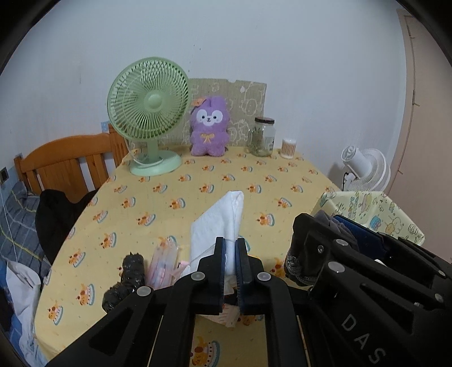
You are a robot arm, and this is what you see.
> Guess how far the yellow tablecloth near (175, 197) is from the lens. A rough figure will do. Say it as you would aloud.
thirty-eight centimetres
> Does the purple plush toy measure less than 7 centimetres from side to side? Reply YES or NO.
NO
